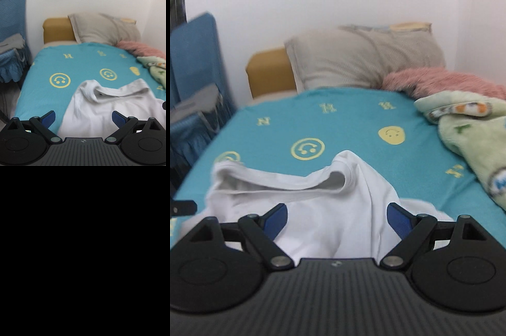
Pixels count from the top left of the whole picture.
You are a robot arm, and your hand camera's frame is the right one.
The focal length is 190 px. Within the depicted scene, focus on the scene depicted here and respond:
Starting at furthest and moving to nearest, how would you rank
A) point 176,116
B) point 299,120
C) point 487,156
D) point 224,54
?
point 224,54, point 176,116, point 299,120, point 487,156

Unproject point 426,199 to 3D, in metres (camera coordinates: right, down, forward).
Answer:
(0.152, 0.056, 0.304)

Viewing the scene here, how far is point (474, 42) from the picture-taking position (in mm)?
609

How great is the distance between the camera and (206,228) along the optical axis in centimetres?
7.4

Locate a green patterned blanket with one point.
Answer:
(489, 145)

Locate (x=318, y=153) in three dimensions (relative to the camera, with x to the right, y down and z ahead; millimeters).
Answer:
(-41, -30, 407)

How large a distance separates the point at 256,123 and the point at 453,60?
41.95 inches

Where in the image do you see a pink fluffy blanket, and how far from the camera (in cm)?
(451, 83), 44.5 cm

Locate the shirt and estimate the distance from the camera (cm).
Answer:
(324,209), 26.4 cm

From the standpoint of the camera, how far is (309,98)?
0.616 meters

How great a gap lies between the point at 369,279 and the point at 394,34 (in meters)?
0.884

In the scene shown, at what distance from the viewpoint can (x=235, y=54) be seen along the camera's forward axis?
80.3 cm

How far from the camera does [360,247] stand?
0.223m

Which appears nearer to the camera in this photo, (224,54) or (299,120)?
(299,120)

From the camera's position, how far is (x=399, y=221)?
113 mm

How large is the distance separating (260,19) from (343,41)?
18.87 inches

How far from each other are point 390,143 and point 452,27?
0.899m

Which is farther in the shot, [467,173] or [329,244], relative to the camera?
[467,173]

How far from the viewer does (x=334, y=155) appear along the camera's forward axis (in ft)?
1.324

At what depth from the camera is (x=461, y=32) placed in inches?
26.75

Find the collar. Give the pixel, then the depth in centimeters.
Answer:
(283, 183), 27.3 centimeters
